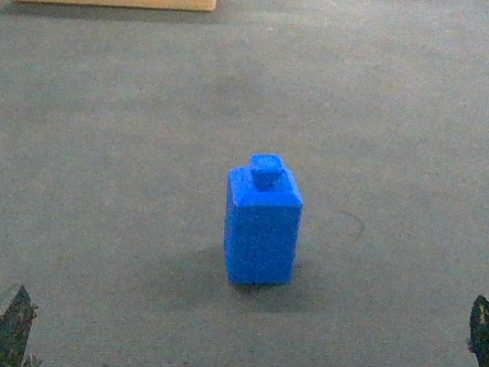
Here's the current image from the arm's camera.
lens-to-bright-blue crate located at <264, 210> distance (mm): 333
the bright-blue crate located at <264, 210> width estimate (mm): 49
